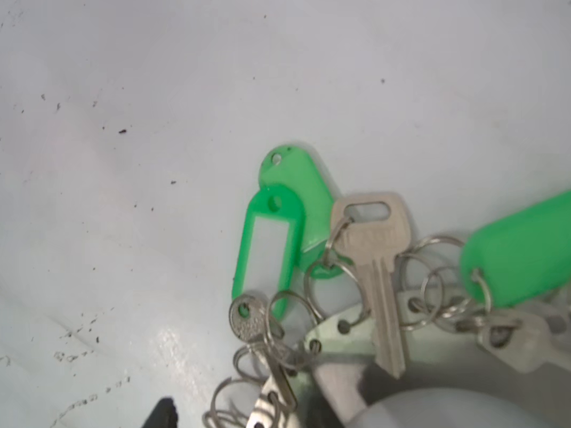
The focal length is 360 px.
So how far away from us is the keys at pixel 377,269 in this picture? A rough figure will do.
12 cm
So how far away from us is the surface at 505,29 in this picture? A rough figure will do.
13 cm
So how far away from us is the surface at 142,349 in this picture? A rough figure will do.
14 cm
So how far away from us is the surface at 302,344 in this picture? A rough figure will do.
13 cm
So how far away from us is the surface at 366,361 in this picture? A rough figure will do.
12 cm
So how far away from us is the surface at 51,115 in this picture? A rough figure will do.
17 cm
